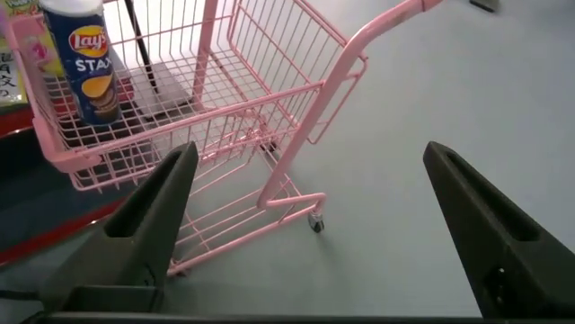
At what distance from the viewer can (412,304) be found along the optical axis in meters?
1.03

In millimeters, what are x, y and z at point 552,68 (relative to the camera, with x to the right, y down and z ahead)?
(1786, -638, 1996)

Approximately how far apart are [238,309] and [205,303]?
10.5cm

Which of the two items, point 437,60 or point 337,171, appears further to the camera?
point 437,60

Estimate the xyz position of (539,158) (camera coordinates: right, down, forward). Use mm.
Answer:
(1289, -27, 1515)

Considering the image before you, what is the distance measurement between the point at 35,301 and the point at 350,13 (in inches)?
80.42

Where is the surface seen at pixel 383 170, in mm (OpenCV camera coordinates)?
(423, 30, 1300)

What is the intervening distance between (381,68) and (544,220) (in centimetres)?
104.2

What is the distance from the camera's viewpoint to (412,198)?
1255 mm

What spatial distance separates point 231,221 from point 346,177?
513mm

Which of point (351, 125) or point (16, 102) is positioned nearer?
point (16, 102)

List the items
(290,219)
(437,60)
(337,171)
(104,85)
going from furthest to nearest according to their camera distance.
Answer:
(437,60) > (337,171) > (290,219) > (104,85)

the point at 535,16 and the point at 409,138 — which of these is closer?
the point at 409,138

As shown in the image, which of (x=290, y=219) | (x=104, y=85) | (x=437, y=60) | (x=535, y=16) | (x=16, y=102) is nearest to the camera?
(x=104, y=85)

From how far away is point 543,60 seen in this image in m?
2.03

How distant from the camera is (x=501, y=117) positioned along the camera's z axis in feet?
5.37

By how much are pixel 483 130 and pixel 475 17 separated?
115.0 centimetres

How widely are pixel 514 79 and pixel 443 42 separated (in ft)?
1.59

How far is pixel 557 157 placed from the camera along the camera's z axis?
1.54 metres

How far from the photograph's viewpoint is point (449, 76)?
1744 mm

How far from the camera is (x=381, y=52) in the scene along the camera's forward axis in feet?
5.73

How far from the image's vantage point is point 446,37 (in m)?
1.96

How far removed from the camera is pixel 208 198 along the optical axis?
1.04 meters
